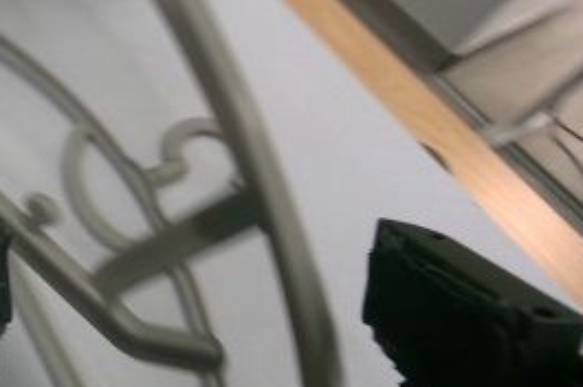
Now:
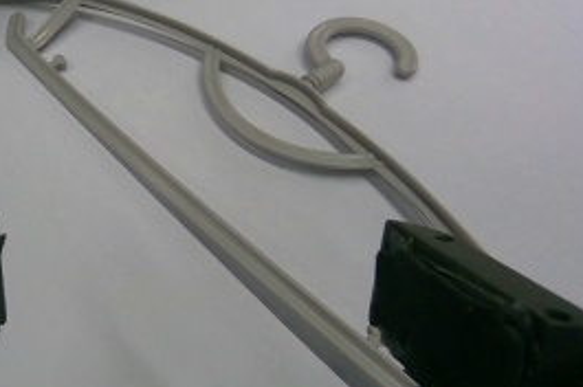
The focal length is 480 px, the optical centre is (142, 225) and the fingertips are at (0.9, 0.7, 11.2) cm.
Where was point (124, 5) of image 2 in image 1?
[22, 53]
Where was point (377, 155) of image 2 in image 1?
[180, 256]
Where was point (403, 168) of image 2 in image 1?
[196, 275]
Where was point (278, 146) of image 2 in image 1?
[104, 230]
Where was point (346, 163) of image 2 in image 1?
[152, 260]
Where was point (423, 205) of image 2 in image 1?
[198, 314]
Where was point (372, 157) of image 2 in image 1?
[177, 257]
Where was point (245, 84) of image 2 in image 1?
[101, 160]
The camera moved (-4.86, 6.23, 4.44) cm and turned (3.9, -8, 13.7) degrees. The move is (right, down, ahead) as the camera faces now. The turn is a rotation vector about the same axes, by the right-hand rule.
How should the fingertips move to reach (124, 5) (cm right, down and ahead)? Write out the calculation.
Same point in image 1: (22, 53)
Lens distortion: small
Corrected for the turn = (22, 53) rotated by (-3.9, 8, -13.7) degrees = (61, 117)
Parallax in y = 117 - 5 = 112 px
Pixels from centre = 117 - 225 = -108 px
Depth = (focal length * move down - pixels from centre * move ahead) / parallax = (480 * 6.23 - (-108) * 4.44) / 112 = (2990.4 - (-479.52)) / 112 = 3469.92 / 112 = 31.0 cm
Right of the camera = (x - centre x) * depth / focal length = (124 - 142) * 31.0 / 480 = -1.2 cm
Down from the camera = (y - centre y) * depth / focal length = (5 - 225) * 31.0 / 480 = -14.2 cm
From the fingertips = (right, down, depth) - fingertips = (-1.2, -14.2, 31.0) - (0.9, 0.7, 11.2) = (-2.1, -14.9, 19.8) cm
Would the fingertips close on that exact spot? no
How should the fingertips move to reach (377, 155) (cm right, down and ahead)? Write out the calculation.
Same point in image 1: (180, 256)
Lens distortion: small
Corrected for the turn = (180, 256) rotated by (-3.9, 8, -13.7) degrees = (259, 271)
Parallax in x = 259 - 377 = -118 px
Pixels from centre = 259 - 142 = 117 px
Depth = (focal length * move right - pixels from centre * move ahead) / parallax = (480 * (-4.86) - 117 * 4.44) / (-118) = (-2332.8 - 519.48) / (-118) = -2852.28 / (-118) = 24.2 cm
Right of the camera = (x - centre x) * depth / focal length = (377 - 142) * 24.2 / 480 = 11.8 cm
Down from the camera = (y - centre y) * depth / focal length = (155 - 225) * 24.2 / 480 = -3.5 cm
From the fingertips = (right, down, depth) - fingertips = (11.8, -3.5, 24.2) - (0.9, 0.7, 11.2) = (10.9, -4.2, 13.0) cm
Would the fingertips close on that exact spot? no
